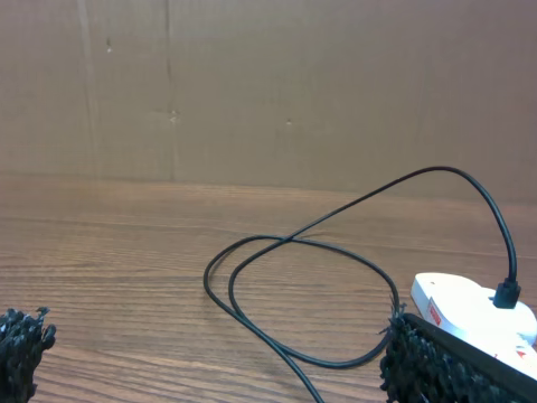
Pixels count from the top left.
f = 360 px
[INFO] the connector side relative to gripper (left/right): Right
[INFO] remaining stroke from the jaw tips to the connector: 6.3 in
